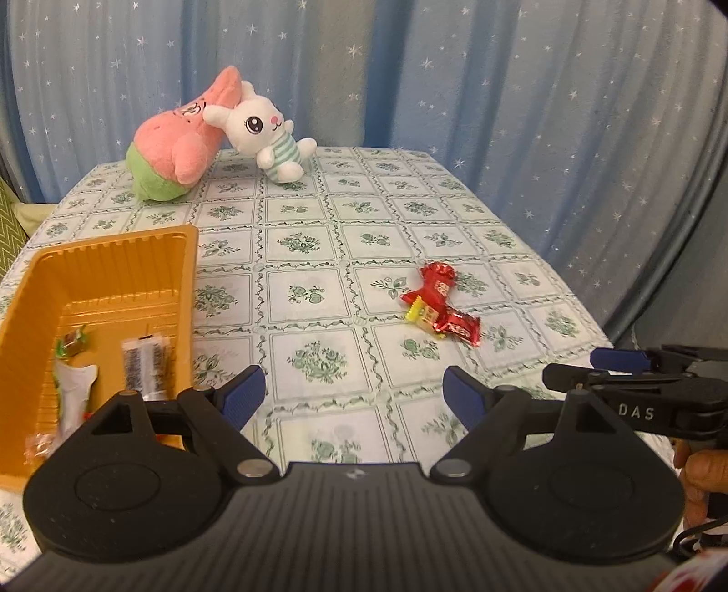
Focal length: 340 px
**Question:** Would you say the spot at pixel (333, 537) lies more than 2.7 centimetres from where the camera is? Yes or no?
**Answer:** yes

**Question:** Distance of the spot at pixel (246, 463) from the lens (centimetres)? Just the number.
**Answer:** 6.1

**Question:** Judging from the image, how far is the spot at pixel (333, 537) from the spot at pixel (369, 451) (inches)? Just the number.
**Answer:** 8.6

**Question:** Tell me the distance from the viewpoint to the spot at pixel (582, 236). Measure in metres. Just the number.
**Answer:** 0.997

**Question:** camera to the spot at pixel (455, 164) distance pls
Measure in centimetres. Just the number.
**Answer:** 85.7

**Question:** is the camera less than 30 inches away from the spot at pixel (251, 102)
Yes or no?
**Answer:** yes

